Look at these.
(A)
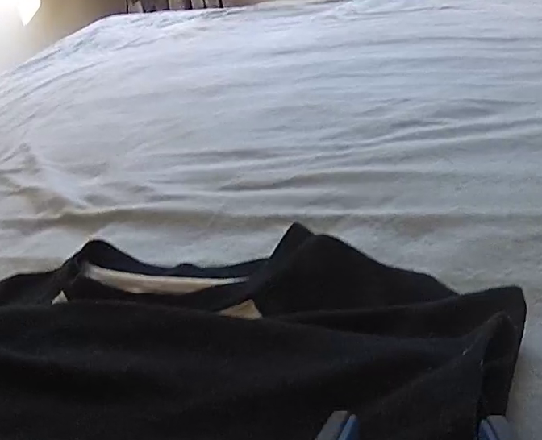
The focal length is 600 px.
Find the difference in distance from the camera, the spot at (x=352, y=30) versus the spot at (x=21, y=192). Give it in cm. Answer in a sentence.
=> From the viewpoint, the spot at (x=352, y=30) is farther than the spot at (x=21, y=192) by approximately 37.2 centimetres.
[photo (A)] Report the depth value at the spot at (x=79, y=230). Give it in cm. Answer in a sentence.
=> The spot at (x=79, y=230) sits 45.1 centimetres from the camera.
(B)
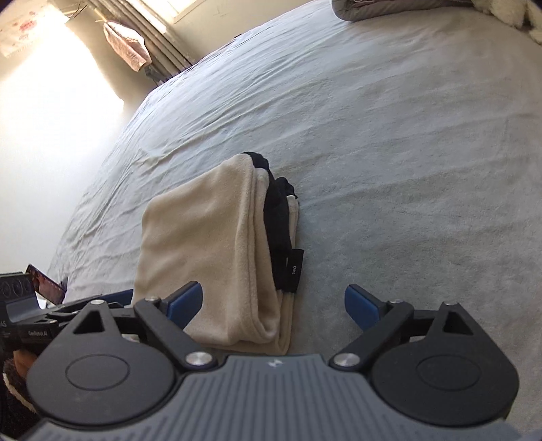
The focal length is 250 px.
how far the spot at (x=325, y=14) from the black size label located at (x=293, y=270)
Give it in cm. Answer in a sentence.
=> The distance separating the spot at (x=325, y=14) and the black size label located at (x=293, y=270) is roughly 86.0 centimetres.
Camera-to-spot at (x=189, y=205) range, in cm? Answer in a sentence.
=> As far as I can tell, the spot at (x=189, y=205) is 22.4 centimetres from the camera.
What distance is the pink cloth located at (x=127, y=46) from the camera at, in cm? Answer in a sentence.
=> Relative to the camera, the pink cloth located at (x=127, y=46) sits at a depth of 163.2 centimetres.
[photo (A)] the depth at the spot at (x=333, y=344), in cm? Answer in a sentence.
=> The depth of the spot at (x=333, y=344) is 24.7 centimetres.
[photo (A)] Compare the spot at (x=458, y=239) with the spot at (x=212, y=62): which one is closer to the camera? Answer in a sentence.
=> Out of the spot at (x=458, y=239) and the spot at (x=212, y=62), closest to the camera is the spot at (x=458, y=239).
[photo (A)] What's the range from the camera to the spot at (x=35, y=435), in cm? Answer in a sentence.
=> Measured from the camera, the spot at (x=35, y=435) is 24.0 centimetres away.
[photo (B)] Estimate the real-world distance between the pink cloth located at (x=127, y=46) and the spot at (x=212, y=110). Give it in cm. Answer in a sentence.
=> The distance from the pink cloth located at (x=127, y=46) to the spot at (x=212, y=110) is 218.3 centimetres.
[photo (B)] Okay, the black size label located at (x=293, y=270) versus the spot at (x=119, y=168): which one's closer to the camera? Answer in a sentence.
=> Between the black size label located at (x=293, y=270) and the spot at (x=119, y=168), the lens is nearest to the black size label located at (x=293, y=270).
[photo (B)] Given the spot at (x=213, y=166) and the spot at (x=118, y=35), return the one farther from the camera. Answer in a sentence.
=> Between the spot at (x=213, y=166) and the spot at (x=118, y=35), the more distant from the lens is the spot at (x=118, y=35).
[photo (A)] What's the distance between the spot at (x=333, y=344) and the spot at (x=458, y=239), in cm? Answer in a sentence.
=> distance from the spot at (x=333, y=344) to the spot at (x=458, y=239) is roughly 12.2 centimetres
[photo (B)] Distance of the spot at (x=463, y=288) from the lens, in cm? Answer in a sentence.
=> Seen from the camera, the spot at (x=463, y=288) lies at a depth of 12.3 centimetres.
